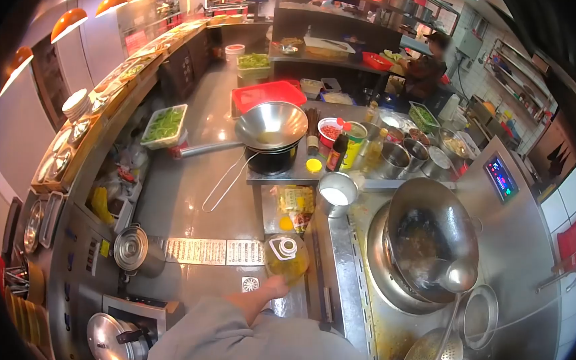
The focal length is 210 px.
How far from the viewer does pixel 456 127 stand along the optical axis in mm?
2551

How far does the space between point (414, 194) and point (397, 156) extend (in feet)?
1.045

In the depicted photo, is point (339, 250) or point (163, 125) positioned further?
point (163, 125)

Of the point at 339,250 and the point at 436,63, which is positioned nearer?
the point at 339,250

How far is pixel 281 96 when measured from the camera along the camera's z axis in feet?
3.537

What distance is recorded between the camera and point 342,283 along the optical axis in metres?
0.573

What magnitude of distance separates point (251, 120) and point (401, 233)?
723mm

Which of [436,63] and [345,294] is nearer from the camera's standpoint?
[345,294]

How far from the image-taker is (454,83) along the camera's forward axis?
2.568 meters

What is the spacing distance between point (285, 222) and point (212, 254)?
624 millimetres

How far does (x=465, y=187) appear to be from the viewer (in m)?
0.852

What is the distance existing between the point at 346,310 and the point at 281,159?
605 millimetres

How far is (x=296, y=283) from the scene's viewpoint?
1282 mm

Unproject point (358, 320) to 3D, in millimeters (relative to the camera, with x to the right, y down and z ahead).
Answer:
(211, 432, 500)

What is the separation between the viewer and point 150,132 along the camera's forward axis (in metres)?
1.681

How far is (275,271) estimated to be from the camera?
3.959 feet

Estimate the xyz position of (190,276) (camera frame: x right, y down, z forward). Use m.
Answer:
(-0.735, 0.700, 1.285)

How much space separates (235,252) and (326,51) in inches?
73.58

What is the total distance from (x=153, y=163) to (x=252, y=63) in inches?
60.80

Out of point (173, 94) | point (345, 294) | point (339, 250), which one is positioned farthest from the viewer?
point (173, 94)

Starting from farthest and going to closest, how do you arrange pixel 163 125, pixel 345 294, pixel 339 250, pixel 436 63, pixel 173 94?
pixel 173 94
pixel 163 125
pixel 436 63
pixel 339 250
pixel 345 294

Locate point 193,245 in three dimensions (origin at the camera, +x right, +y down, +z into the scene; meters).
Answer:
(-0.764, 0.513, 1.470)

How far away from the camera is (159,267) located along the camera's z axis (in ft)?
4.287
